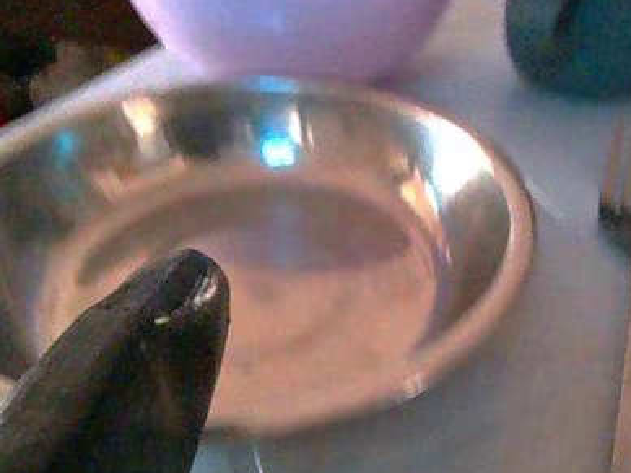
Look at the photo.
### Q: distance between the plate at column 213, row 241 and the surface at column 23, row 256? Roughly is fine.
Somewhere around 5 cm.

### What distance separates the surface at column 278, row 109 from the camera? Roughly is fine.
Somewhere near 21 cm.

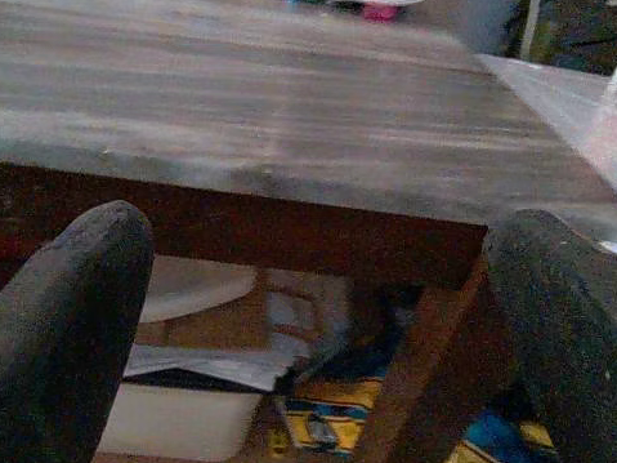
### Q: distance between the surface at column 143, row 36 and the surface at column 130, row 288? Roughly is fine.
Somewhere around 34 cm.

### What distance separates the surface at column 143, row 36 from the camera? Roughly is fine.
Somewhere near 38 cm.

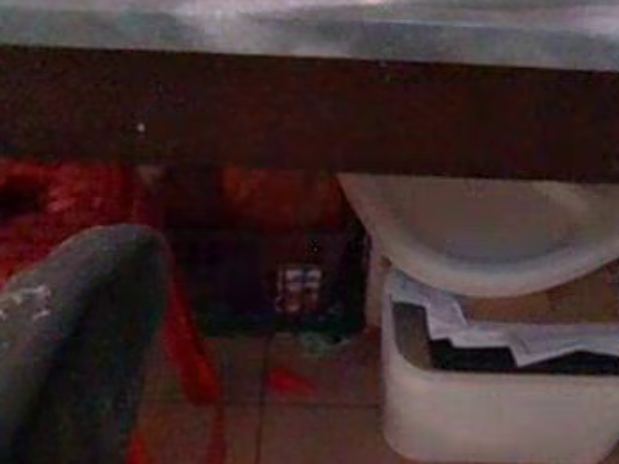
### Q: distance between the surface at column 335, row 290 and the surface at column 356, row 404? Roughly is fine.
Somewhere around 15 cm.

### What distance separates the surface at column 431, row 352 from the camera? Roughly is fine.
Somewhere near 74 cm.

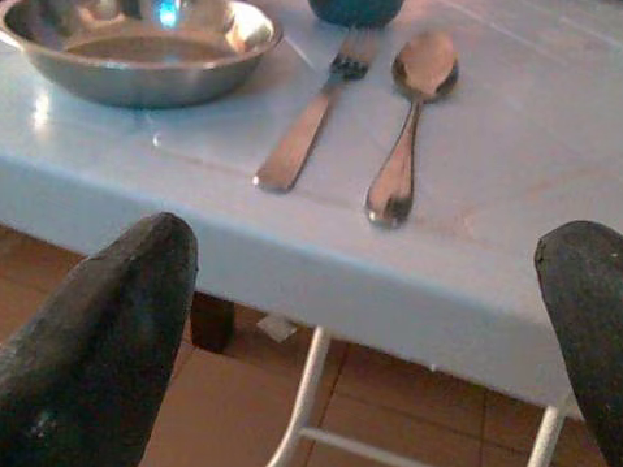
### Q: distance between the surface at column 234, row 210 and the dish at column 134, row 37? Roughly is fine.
Somewhere around 17 cm.

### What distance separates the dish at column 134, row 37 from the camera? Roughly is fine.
Somewhere near 30 cm.

